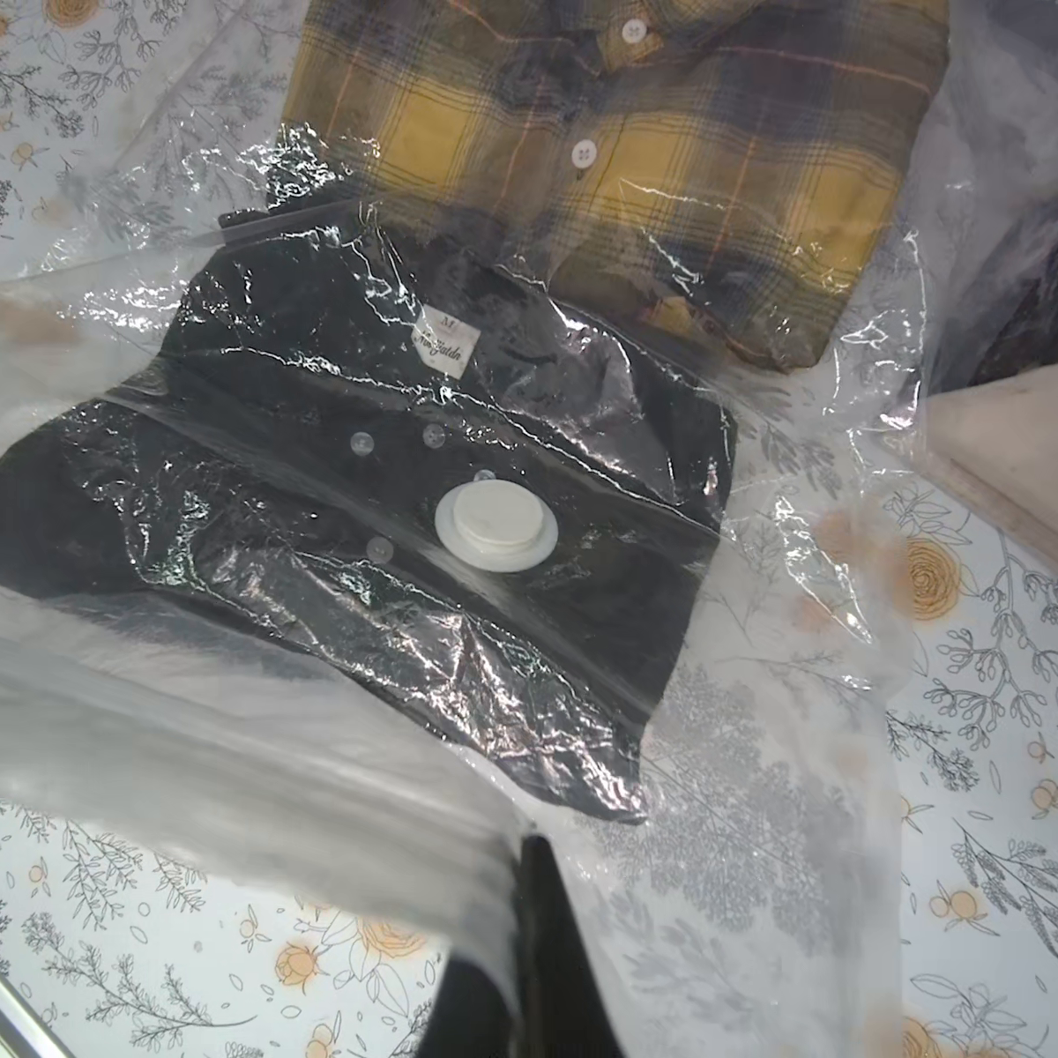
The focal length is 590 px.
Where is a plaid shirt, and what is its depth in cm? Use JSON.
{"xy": [660, 152], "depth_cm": 28.4}
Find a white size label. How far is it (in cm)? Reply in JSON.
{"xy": [443, 339], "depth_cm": 29.9}
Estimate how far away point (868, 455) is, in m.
0.311
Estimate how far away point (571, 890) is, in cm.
29.0
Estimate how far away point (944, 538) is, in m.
0.303
